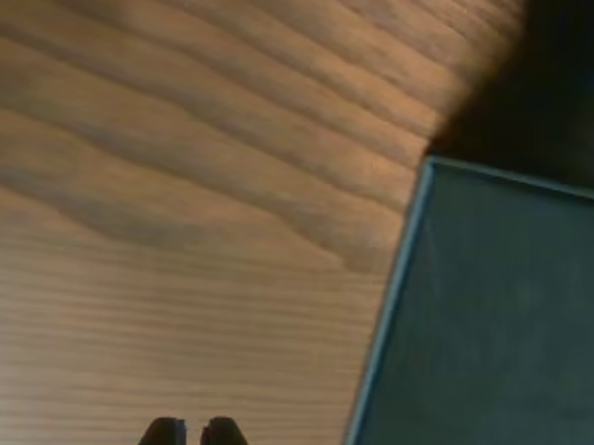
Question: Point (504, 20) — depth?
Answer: 21.8cm

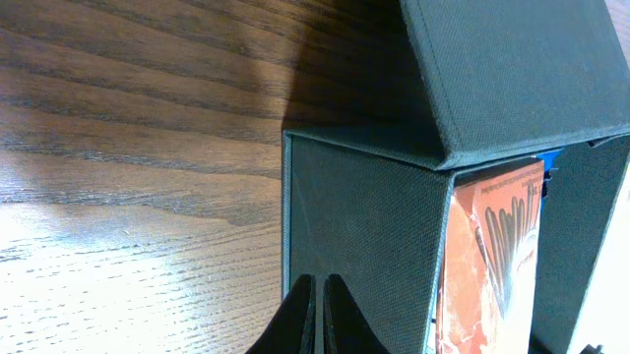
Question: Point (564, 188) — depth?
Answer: 21.7cm

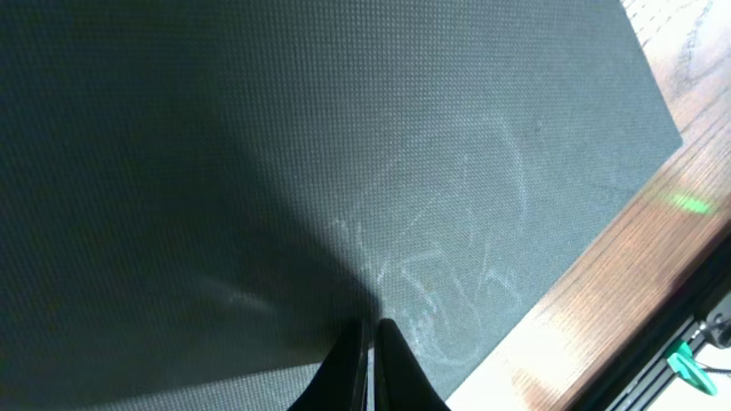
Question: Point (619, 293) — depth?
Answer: 28.7cm

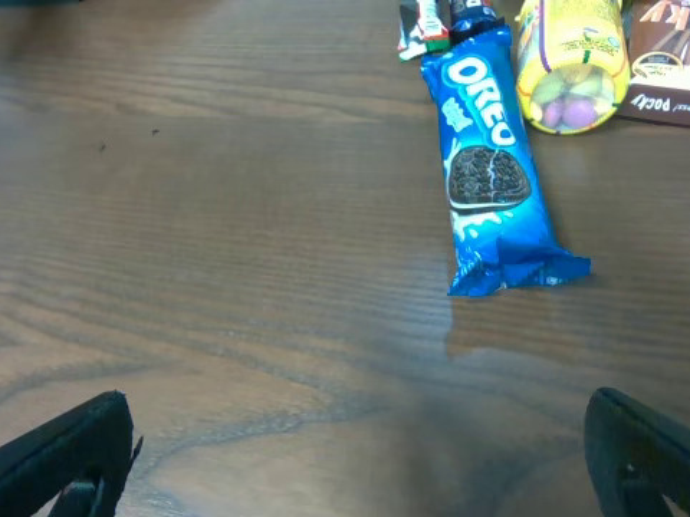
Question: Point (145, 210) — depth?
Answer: 28.3cm

